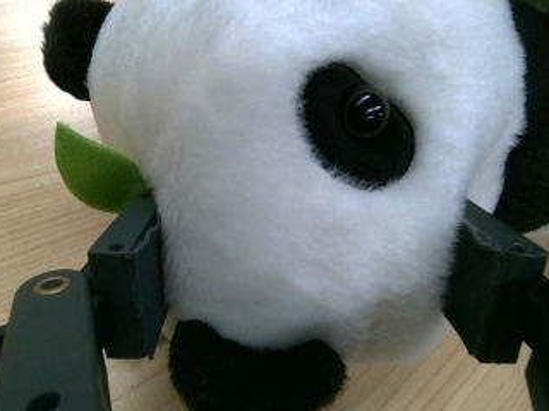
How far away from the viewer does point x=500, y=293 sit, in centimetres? 7.0
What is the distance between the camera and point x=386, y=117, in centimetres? 8.4
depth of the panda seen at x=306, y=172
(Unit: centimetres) 7.9
